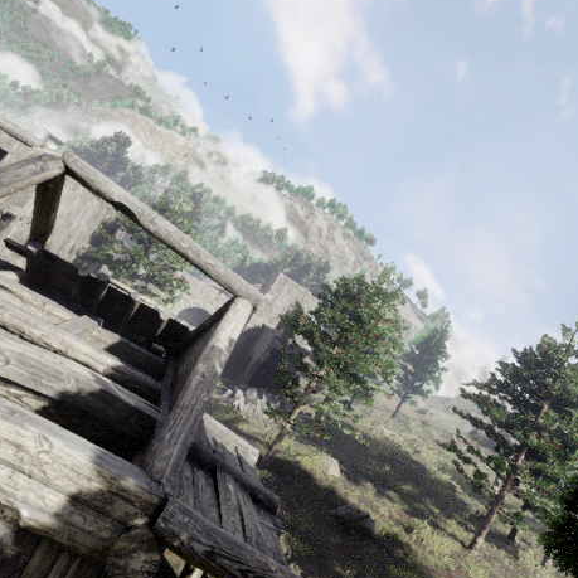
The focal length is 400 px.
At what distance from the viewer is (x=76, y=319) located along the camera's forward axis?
1044 cm

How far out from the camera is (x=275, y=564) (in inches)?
205

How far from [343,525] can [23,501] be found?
1390 cm

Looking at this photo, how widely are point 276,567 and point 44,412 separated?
166 inches

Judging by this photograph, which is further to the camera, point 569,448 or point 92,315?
point 569,448

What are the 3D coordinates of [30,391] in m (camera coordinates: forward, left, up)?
(6.66, 3.89, -1.56)

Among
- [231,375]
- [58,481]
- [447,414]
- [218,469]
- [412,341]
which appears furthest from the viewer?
[447,414]

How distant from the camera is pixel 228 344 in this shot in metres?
7.89

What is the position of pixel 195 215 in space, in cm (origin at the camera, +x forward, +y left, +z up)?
(6275, 1372, 1101)

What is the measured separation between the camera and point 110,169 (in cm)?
7307

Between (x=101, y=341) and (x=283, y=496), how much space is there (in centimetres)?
885

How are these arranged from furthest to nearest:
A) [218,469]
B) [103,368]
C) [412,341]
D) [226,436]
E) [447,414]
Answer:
[447,414], [412,341], [226,436], [103,368], [218,469]

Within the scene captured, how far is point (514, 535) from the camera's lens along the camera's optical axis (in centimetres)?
2111

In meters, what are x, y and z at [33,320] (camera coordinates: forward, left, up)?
(8.55, 4.95, -0.62)

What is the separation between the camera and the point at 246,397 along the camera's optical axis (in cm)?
2561

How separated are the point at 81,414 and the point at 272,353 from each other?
2881cm

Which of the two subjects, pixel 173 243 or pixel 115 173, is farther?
pixel 115 173

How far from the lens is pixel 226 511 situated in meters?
5.91

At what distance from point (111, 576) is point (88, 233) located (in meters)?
20.6

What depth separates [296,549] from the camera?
12556mm

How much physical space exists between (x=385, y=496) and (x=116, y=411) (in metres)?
17.3

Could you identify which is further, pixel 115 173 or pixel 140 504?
pixel 115 173

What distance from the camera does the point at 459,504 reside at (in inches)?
884
